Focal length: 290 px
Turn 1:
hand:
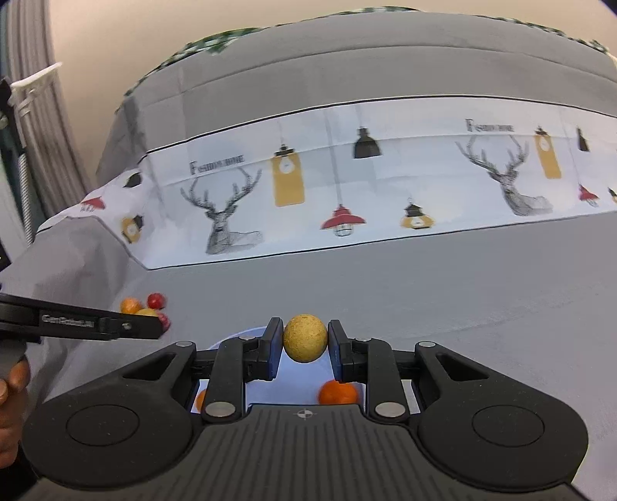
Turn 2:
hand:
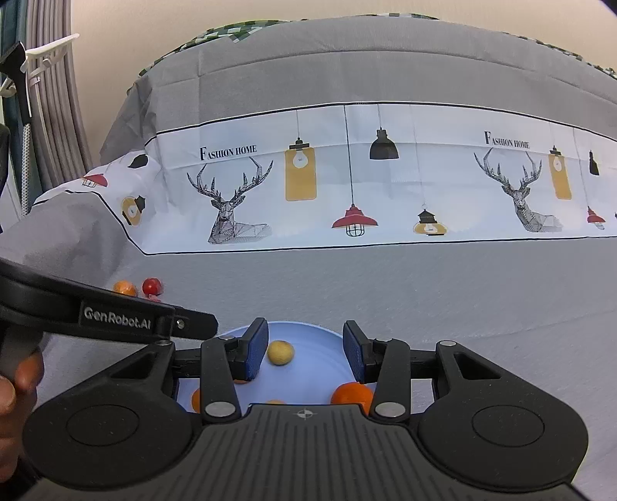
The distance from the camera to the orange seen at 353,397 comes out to 20.7cm.
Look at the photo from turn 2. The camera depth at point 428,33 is 45.0cm.
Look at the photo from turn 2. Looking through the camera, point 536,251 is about 38.6cm away.
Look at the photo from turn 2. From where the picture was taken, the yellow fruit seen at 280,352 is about 26.8cm away.
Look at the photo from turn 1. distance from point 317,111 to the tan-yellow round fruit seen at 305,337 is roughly 53.0cm
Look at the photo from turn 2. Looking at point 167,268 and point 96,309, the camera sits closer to point 96,309.
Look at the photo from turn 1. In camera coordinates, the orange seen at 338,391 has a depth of 23.2cm.
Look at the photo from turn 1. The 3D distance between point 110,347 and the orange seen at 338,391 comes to 36.1cm.
